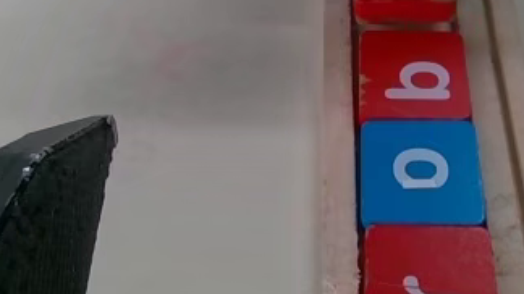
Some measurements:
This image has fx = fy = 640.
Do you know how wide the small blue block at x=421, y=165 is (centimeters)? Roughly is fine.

3 cm.

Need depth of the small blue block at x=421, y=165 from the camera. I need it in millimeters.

165 mm.

